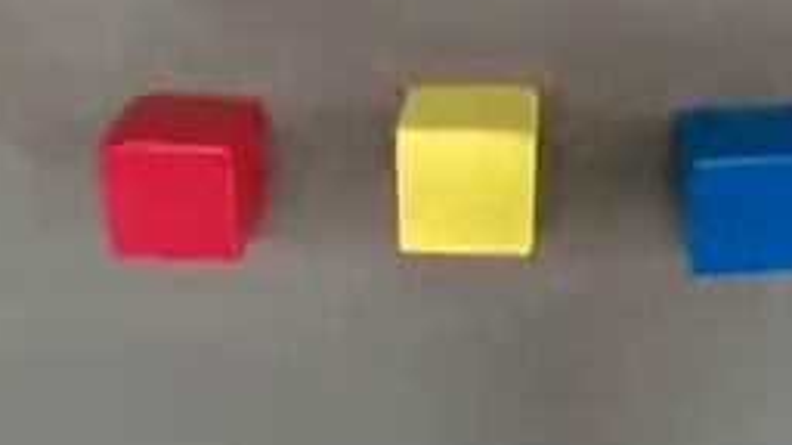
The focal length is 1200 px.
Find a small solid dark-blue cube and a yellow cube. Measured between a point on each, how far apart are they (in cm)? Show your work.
Small solid dark-blue cube: pixel (750, 162), depth ~ 42.7 cm
Yellow cube: pixel (468, 137), depth ~ 42.6 cm
Gap in the image plane ~ 10.0 cm
Depth gap = 42.7 - 42.6 = 0.1 cm
Total distance = sqrt(gap in the image plane**2 + depth gap**2) = sqrt(10.0**2 + 0.1**2) = 10.0 cm
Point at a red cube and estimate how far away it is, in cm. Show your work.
Position in the image: (180, 152)
Opposite edges: (100, 176), (267, 176)
Span in the image = 267 - 100 = 167 px
Actual span ~ 6.2 cm
Depth = focal length * actual span / span in the image = 1200 * 6.2 / 167 = 44.6 cm
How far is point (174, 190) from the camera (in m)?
0.429
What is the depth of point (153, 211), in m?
0.434
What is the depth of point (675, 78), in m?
0.466
